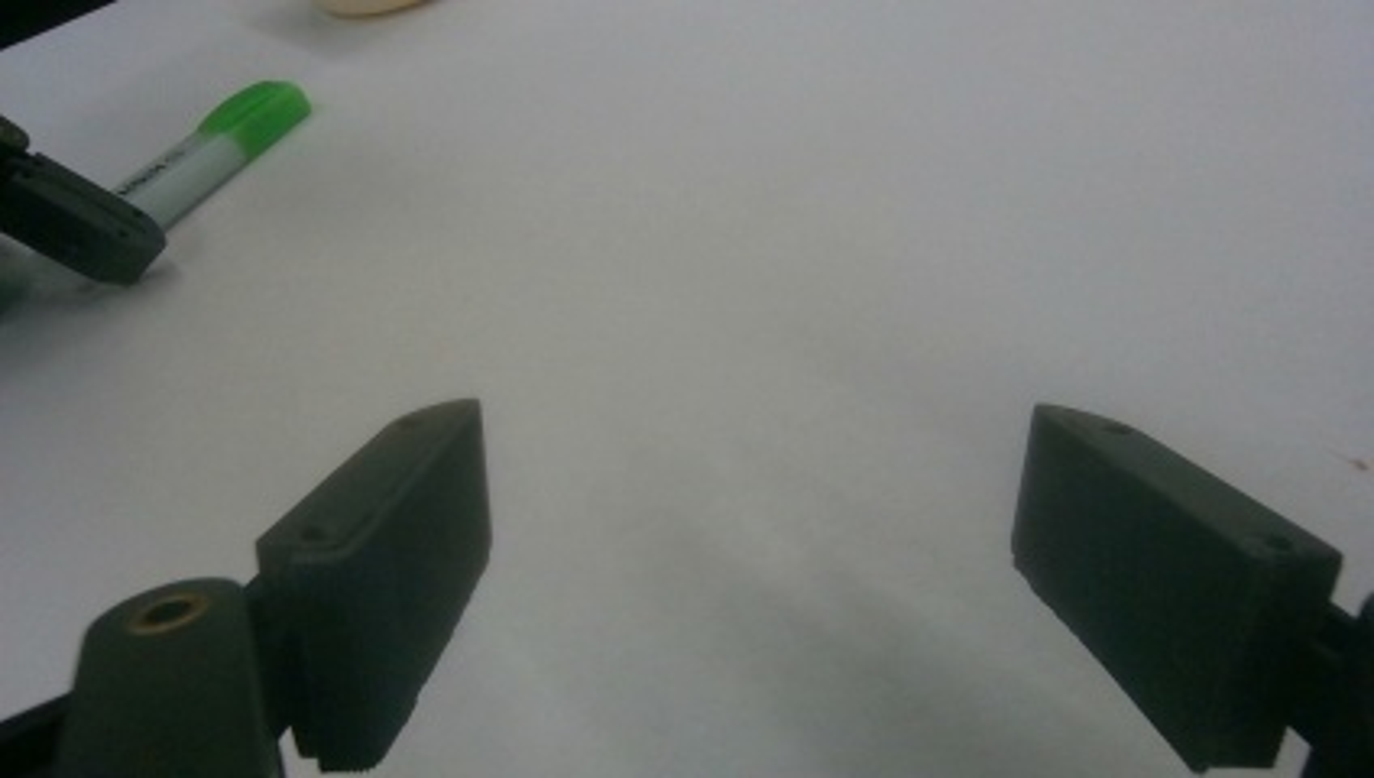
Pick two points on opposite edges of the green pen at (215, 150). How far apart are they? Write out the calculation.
Physical span ~ 2.2 cm
Endpoints: (199, 130), (233, 173)
Apparent span = sqrt((233 - 199)**2 + (173 - 130)**2) = 55 px
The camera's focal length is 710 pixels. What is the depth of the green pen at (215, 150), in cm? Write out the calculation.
Depth = focal length * physical span / apparent span = 710 * 2.2 / 55 = 28.4 cm
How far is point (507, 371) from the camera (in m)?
0.21
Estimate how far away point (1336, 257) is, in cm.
19.2
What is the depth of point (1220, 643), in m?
0.07
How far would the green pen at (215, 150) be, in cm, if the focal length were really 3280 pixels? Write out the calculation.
Depth = focal length * physical span / apparent span = 3280 * 2.2 / 55 = 131.2 cm
